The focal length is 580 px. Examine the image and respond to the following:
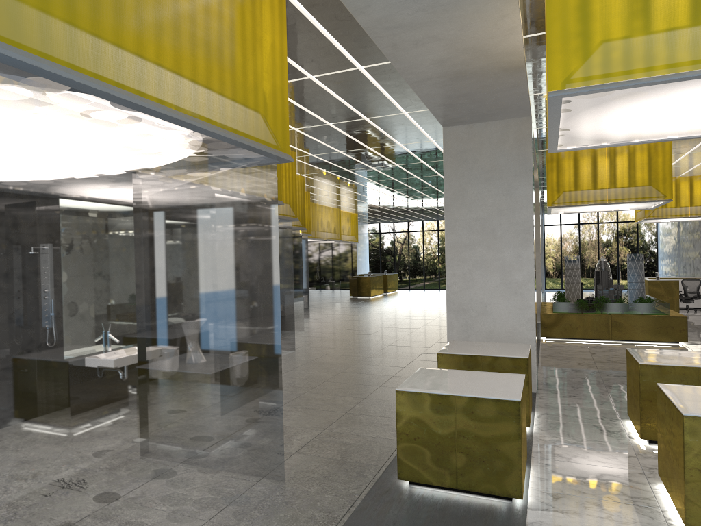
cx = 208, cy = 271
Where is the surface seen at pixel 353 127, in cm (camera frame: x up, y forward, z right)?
(352, 1422, 354)

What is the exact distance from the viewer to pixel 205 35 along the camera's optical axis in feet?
17.5

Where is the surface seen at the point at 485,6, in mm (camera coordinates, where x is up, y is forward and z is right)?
(2866, 6312, 3005)

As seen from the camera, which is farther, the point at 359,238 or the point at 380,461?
the point at 359,238

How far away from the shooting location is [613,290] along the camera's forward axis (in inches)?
757

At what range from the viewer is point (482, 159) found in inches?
462

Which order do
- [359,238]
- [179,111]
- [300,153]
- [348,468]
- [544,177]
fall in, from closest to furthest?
[179,111] < [348,468] < [300,153] < [544,177] < [359,238]

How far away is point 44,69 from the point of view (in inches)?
140

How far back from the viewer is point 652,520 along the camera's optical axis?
5819 mm

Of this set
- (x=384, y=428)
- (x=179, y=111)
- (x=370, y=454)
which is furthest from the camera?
(x=384, y=428)

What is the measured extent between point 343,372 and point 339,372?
0.14 m

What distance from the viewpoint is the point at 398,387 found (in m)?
6.82

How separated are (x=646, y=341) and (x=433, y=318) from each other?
351 inches

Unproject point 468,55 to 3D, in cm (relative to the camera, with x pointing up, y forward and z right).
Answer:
(290, 781, 349)

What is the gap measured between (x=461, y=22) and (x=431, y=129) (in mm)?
8452

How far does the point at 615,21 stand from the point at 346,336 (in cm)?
1595

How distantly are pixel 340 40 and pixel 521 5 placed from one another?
2508 millimetres

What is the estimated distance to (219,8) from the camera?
5.57 metres

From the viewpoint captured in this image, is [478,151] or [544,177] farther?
[544,177]

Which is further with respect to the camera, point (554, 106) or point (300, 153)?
point (300, 153)

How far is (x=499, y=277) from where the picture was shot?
458 inches

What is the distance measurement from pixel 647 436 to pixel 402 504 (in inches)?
168

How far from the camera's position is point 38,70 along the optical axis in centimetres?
356
